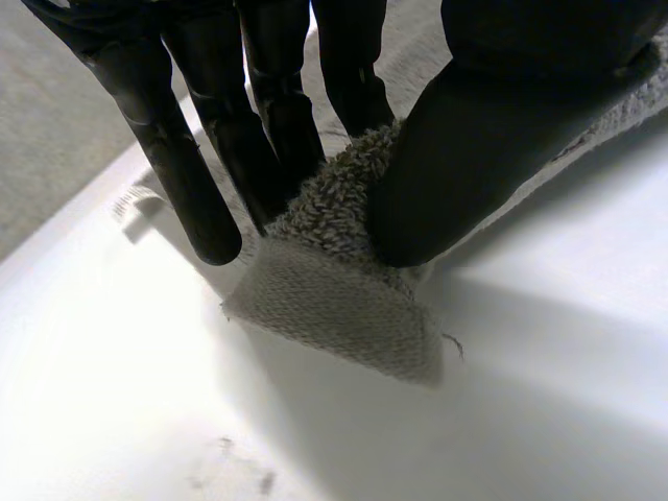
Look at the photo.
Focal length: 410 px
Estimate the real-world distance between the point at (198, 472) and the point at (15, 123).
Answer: 58.5 centimeters
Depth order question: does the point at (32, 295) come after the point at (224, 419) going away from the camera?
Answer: yes
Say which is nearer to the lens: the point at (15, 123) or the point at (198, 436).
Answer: the point at (198, 436)
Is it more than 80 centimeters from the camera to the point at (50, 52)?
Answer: no
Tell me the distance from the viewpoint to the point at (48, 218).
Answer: 56.9 centimeters
